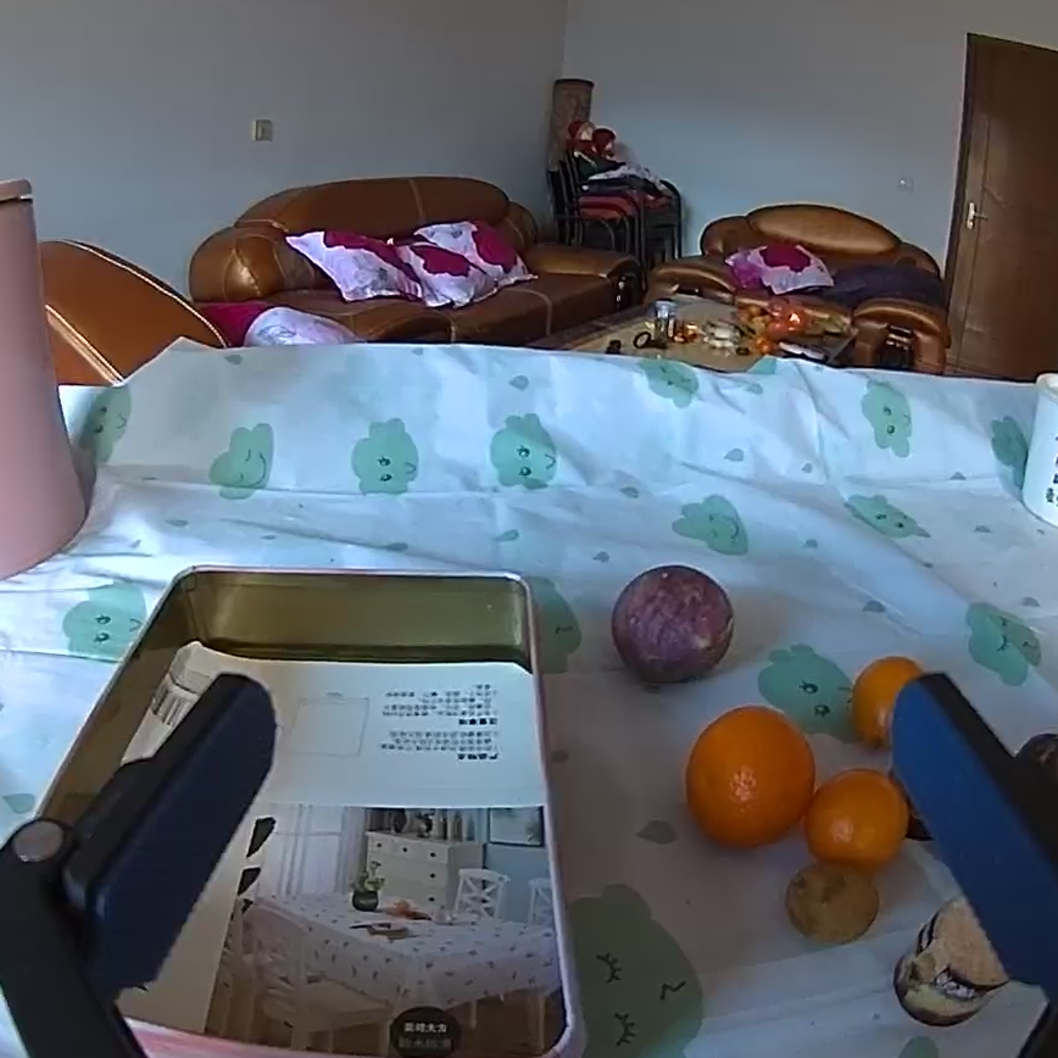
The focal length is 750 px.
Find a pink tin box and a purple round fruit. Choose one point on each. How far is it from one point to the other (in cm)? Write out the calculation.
Pink tin box: pixel (373, 957), depth ≈ 17.7 cm
Purple round fruit: pixel (672, 616), depth ≈ 29.2 cm
Offset in the image plane ≈ 12.7 cm
Depth offset = 29.2 - 17.7 = 11.5 cm
Total distance = sqrt(offset in the image plane^2 + depth offset^2) = sqrt(12.7^2 + 11.5^2) = 17.1 cm
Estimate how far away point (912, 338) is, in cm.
324.0
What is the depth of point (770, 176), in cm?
419.1
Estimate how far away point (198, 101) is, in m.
2.293
